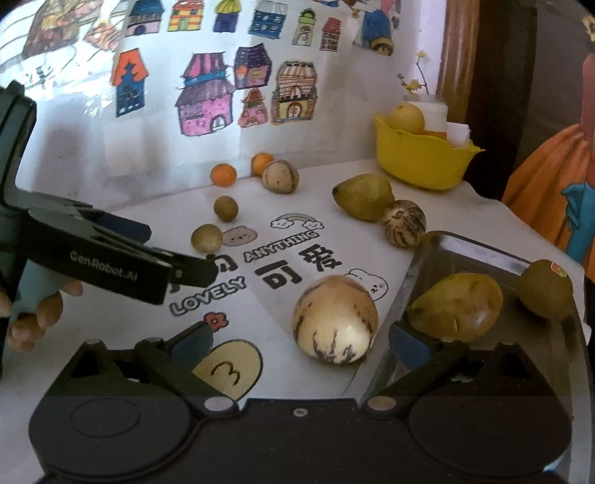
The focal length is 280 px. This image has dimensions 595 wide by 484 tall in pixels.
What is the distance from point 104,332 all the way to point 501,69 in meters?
0.907

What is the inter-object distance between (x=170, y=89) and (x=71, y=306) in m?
0.259

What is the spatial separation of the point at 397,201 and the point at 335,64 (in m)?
0.275

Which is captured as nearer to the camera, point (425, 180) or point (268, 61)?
point (268, 61)

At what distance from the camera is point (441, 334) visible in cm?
16.8

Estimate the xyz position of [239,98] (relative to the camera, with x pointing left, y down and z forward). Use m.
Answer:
(0.081, -0.210, 0.321)

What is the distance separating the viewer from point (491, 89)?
1.566 ft

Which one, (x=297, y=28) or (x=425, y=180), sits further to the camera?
(x=425, y=180)

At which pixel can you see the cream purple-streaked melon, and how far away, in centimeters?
(335, 324), 14.4 centimeters

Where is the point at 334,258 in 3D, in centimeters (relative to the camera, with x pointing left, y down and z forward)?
(-3.2, 0.2, 26.1)

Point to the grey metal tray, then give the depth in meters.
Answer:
[483, 250], 0.276 meters

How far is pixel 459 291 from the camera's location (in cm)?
16.4

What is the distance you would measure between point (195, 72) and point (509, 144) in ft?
2.400

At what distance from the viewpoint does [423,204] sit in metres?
0.392

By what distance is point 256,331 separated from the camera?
184mm

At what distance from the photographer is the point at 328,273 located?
9.59 inches

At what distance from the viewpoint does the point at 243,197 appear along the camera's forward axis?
34.8cm

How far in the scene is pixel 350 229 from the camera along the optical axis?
1.014 ft

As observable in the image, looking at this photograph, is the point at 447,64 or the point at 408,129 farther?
the point at 447,64
